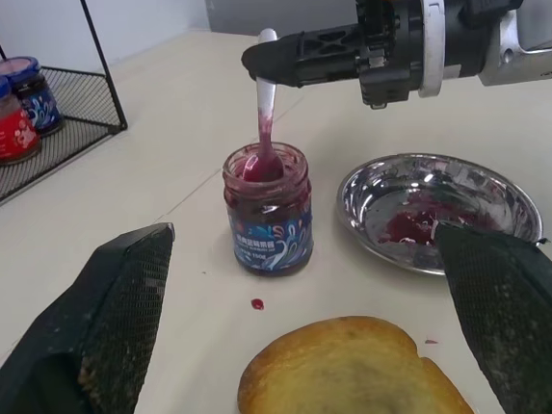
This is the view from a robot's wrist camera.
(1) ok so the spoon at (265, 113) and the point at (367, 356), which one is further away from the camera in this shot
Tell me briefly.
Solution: the spoon at (265, 113)
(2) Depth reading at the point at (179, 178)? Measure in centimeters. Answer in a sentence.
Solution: It's 37.1 cm away.
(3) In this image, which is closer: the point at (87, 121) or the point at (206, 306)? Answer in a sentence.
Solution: I'd say the point at (206, 306).
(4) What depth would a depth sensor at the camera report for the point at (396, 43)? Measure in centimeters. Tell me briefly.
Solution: 20.9 cm or so.
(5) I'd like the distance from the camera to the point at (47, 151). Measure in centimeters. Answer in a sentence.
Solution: That's 43.2 cm.
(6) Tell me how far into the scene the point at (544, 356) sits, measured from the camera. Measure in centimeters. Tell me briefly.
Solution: Somewhere near 6.3 cm.
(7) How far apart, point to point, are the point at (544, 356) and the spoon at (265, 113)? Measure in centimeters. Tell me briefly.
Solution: About 19.8 cm, straight-line.
